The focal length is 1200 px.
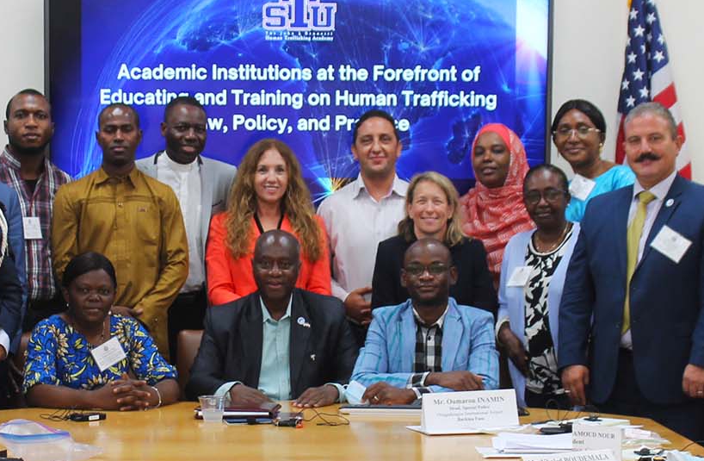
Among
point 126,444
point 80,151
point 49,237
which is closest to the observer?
point 126,444

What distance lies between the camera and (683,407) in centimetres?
469

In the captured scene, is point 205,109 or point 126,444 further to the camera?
point 205,109

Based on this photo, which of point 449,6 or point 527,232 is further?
point 449,6

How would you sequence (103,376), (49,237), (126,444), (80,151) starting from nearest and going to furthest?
1. (126,444)
2. (103,376)
3. (49,237)
4. (80,151)

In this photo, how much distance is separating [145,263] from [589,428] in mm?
2307

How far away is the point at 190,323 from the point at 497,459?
247 cm

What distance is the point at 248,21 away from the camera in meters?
6.29

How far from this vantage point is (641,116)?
15.9ft

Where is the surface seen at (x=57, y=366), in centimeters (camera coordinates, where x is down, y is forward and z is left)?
(51, 443, 110)

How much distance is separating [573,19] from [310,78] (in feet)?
4.76

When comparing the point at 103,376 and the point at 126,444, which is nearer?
the point at 126,444

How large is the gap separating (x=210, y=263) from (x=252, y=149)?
0.53 m

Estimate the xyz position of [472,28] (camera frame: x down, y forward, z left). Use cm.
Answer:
(-105, 634, -63)

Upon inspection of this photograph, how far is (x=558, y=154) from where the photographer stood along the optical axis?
6.42 metres

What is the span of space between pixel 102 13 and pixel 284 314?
2370 mm

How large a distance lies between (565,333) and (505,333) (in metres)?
0.31

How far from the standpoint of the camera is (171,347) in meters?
5.61

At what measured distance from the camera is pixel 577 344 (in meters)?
4.83

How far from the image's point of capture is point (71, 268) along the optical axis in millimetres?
4467

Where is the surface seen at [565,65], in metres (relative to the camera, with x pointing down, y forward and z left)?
(-0.88, 6.53, -1.14)

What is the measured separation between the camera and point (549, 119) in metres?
6.36

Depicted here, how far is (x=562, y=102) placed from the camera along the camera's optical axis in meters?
6.48
